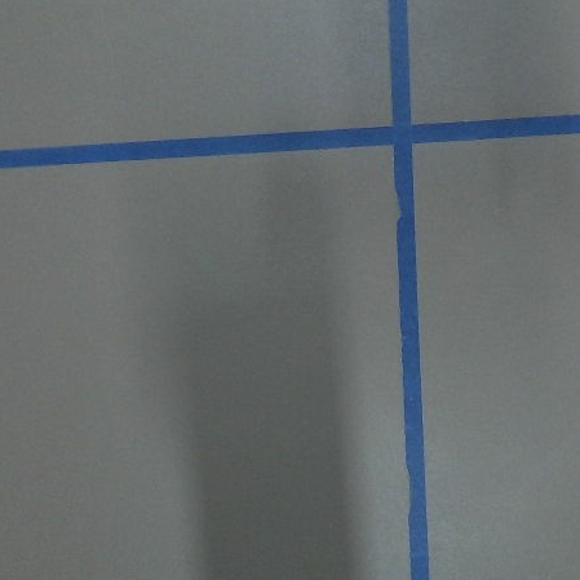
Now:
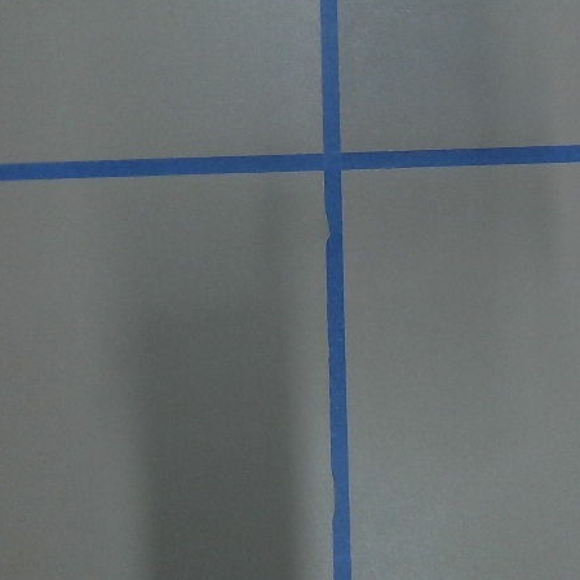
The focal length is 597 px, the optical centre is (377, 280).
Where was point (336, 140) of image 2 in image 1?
[407, 111]
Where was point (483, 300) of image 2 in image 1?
[569, 282]
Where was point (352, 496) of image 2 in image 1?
[428, 491]
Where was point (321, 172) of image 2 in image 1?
[389, 146]
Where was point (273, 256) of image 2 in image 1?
[340, 238]
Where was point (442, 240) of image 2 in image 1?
[523, 218]
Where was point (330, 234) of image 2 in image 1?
[401, 214]
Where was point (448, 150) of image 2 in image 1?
[530, 119]
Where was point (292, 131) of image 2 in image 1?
[358, 102]
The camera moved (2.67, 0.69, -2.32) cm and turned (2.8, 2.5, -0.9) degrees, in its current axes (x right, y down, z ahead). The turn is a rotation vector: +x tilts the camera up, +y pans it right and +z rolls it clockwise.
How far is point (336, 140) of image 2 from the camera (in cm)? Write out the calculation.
Match in image 1: (407, 111)
Lens distortion: small
With the camera's turn undone = (407, 111) rotated by (-2.8, -2.5, 0.9) degrees = (383, 143)
Parallax in x = 383 - 336 = 47 px
Pixels from centre = 383 - 377 = 6 px
Depth = (focal length * move right - pixels from centre * move ahead) / parallax = (597 * 2.67 - 6 * (-2.32)) / 47 = (1593.99 - (-13.92)) / 47 = 1607.91 / 47 = 34.2 cm
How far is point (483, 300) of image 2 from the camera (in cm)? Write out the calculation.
Match in image 1: (569, 282)
Lens distortion: small
With the camera's turn undone = (569, 282) rotated by (-2.8, -2.5, 0.9) degrees = (541, 314)
Parallax in x = 541 - 483 = 58 px
Pixels from centre = 541 - 377 = 164 px
Depth = (focal length * move right - pixels from centre * move ahead) / parallax = (597 * 2.67 - 164 * (-2.32)) / 58 = (1593.99 - (-380.48)) / 58 = 1974.47 / 58 = 34.0 cm
